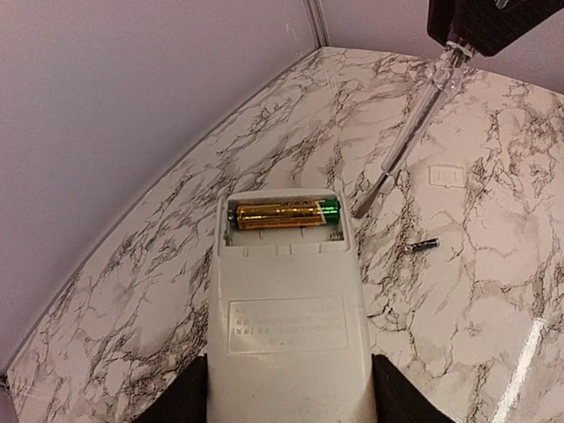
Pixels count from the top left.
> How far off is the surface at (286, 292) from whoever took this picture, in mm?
95
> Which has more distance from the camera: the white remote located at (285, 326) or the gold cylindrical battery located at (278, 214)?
gold cylindrical battery
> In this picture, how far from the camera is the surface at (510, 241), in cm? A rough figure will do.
28
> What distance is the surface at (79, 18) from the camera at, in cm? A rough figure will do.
34
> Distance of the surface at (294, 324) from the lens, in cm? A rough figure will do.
9
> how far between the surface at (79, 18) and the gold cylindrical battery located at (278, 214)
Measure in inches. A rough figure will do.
21
